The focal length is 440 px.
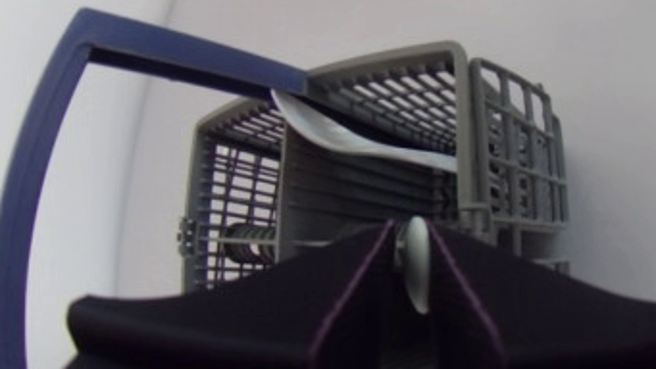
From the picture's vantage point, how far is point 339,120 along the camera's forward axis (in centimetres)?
17.1

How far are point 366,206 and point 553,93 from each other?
0.392ft

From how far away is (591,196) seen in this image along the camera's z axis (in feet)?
0.610

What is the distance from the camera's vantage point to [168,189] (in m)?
0.491

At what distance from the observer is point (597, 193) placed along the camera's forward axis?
0.603 ft

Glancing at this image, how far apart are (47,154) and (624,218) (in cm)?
22.6

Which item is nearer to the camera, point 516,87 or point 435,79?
point 435,79

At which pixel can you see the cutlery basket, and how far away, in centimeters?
(516, 139), 13.4 centimeters

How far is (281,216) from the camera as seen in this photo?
0.514ft

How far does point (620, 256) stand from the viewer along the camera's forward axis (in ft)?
0.564

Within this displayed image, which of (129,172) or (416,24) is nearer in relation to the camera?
(416,24)

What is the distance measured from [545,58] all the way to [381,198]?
12.3 cm

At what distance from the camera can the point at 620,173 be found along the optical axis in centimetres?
17.6

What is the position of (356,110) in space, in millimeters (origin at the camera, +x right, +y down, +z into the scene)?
(11, -29, 171)

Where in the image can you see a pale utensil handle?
(416, 245)

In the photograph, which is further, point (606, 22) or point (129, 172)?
point (129, 172)

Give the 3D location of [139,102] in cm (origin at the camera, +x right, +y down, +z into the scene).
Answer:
(-28.7, -11.3, 60.5)

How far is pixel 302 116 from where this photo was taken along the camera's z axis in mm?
154

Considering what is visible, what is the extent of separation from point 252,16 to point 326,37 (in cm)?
13.0
